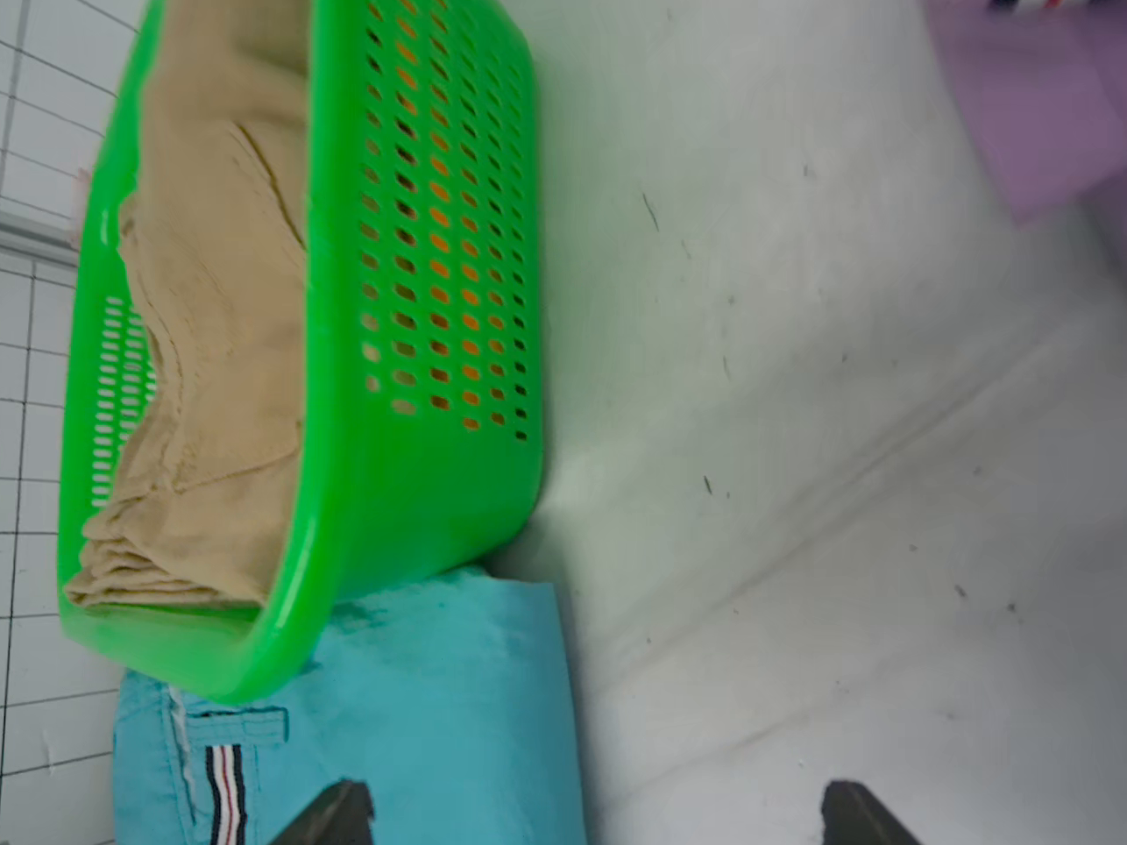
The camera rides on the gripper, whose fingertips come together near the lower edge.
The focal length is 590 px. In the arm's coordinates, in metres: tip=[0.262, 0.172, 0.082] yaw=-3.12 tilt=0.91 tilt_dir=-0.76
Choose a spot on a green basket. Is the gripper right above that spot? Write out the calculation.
Green basket: pixel (430, 271)
Where the gripper would land: (798, 727)
Gap right in the picture ~ -0.073 m
Gap up in the picture ~ 0.112 m
Picture right, in the arm's axes = (cos(yaw), sin(yaw)) = (cos(-3.12), sin(-3.12)) = (-1.000, -0.022)
Picture up, in the arm's axes = (-sin(yaw), cos(yaw)) = (0.022, -1.000)
Move = gap right * picture right + gap up * picture up = -0.073 * (-1.000, -0.022) + 0.112 * (0.022, -1.000) = (0.075, -0.110) m
New position = tip + move = (0.262, 0.172) + (0.075, -0.110) = (0.337, 0.062) m
Length of the move = sqrt(0.075**2 + (-0.110)**2) = 0.133 m
Lined up (within 0.02 m)? 0.133 >= 0.02, so no
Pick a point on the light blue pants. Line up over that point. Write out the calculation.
Light blue pants: pixel (430, 726)
Where the gripper would land: (798, 727)
Gap right in the picture ~ -0.109 m
Gap up in the picture ~ -0.012 m
Picture right, in the arm's axes = (cos(yaw), sin(yaw)) = (cos(-3.12), sin(-3.12)) = (-1.000, -0.022)
Picture up, in the arm's axes = (-sin(yaw), cos(yaw)) = (0.022, -1.000)
Move = gap right * picture right + gap up * picture up = -0.109 * (-1.000, -0.022) + (-0.012) * (0.022, -1.000) = (0.109, 0.014) m
New position = tip + move = (0.262, 0.172) + (0.109, 0.014) = (0.371, 0.186) m
Length of the move = sqrt(0.109**2 + 0.014**2) = 0.110 m
Lined up to begin with (within 0.02 m)? 0.110 >= 0.02, so no
